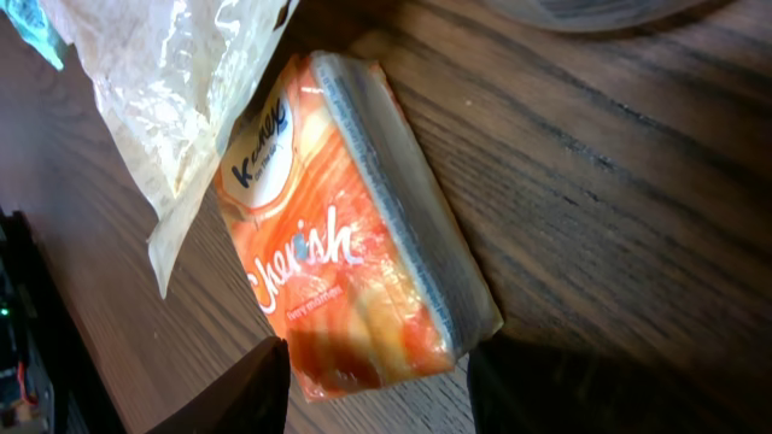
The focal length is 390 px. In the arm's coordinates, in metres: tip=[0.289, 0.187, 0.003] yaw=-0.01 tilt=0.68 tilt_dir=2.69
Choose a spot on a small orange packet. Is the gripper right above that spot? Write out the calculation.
Small orange packet: at (366, 277)
Going straight down, the gripper lands at: (381, 359)
Offset right in the picture ~ 0.002 m
Offset up in the picture ~ 0.024 m
Picture right, in the arm's axes = (cos(yaw), sin(yaw)) = (cos(-0.01), sin(-0.01)) = (1.000, -0.010)
Picture up, in the arm's axes = (-sin(yaw), cos(yaw)) = (0.010, 1.000)
Move = offset right * picture right + offset up * picture up = 0.002 * (1.000, -0.010) + 0.024 * (0.010, 1.000) = (0.002, 0.024) m
Goal = tip + move = (0.289, 0.187) + (0.002, 0.024) = (0.291, 0.211) m
Length of the move = sqrt(0.002**2 + 0.024**2) = 0.024 m
Lined up (within 0.02 m)? 0.024 >= 0.02, so no
